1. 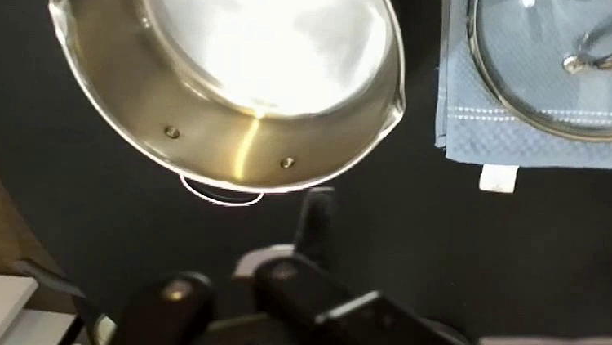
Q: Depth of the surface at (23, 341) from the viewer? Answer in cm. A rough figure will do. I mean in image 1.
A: 217 cm
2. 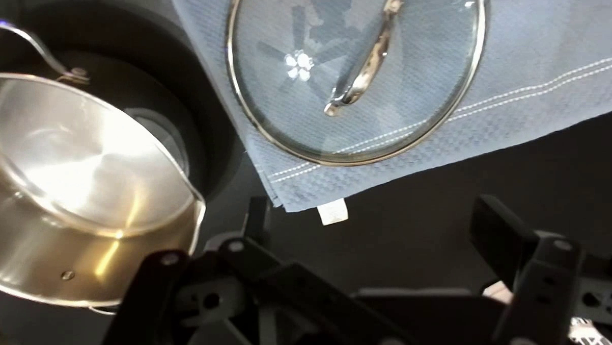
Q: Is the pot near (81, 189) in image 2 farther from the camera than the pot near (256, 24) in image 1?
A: No
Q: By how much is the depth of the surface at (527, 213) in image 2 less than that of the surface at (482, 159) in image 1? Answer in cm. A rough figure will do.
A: 8 cm
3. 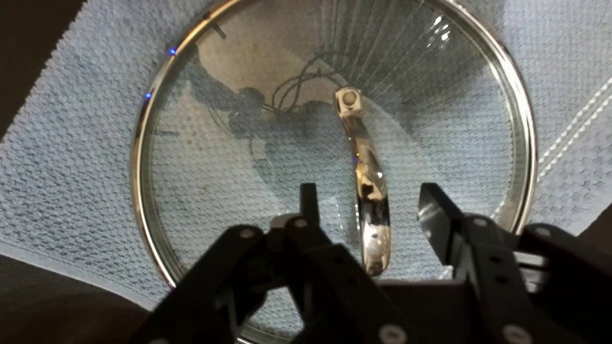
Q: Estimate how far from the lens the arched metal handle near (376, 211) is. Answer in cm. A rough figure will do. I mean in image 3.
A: 17 cm
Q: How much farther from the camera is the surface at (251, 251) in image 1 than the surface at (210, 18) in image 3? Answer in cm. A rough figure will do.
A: 54 cm
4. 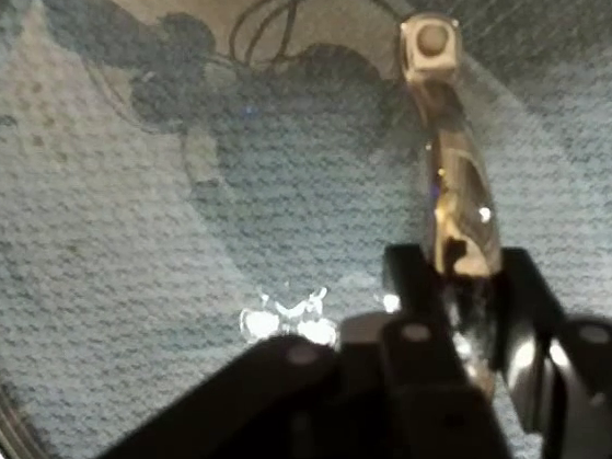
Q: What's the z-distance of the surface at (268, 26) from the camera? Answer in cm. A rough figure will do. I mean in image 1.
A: 55 cm
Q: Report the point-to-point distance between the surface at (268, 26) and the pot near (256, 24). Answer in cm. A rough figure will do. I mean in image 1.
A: 1 cm
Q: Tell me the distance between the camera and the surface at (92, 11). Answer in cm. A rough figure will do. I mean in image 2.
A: 35 cm
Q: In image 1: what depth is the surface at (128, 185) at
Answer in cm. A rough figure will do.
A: 70 cm
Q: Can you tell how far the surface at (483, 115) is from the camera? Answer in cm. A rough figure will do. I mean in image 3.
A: 23 cm
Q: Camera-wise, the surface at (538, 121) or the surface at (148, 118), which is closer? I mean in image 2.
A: The surface at (148, 118)
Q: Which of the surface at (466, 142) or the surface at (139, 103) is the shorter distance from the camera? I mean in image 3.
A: The surface at (139, 103)
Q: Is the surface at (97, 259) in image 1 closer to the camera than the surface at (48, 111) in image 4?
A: No
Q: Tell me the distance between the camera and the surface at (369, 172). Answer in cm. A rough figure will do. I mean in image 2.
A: 46 cm
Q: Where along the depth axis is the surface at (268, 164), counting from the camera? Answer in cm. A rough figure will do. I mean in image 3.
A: 22 cm
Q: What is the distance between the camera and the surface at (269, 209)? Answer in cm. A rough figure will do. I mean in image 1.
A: 69 cm
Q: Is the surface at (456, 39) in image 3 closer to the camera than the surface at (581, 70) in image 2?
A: Yes
